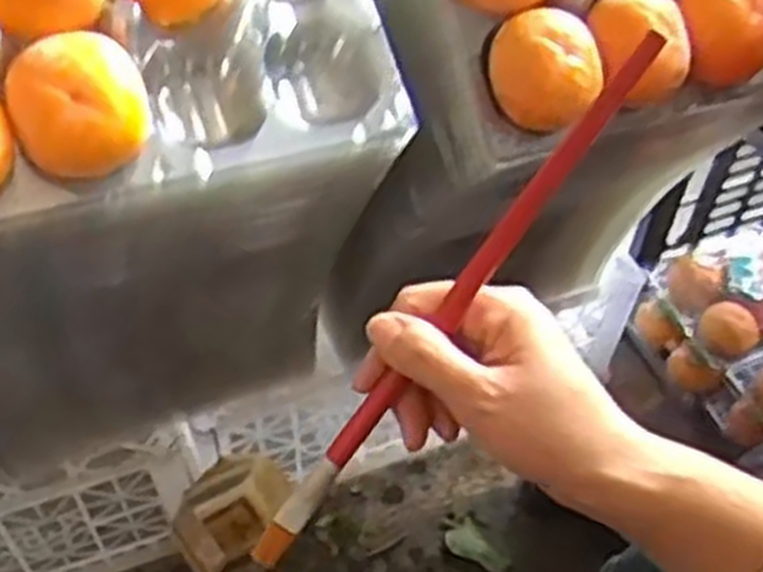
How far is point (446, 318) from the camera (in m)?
0.411
